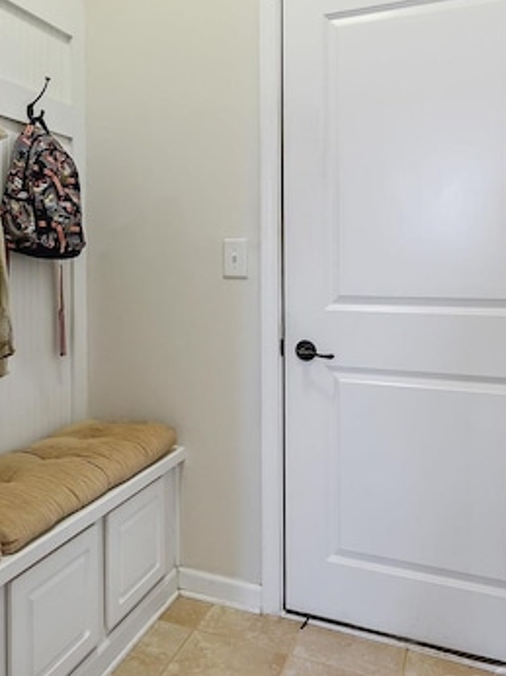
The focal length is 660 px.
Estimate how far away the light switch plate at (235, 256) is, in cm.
217.7
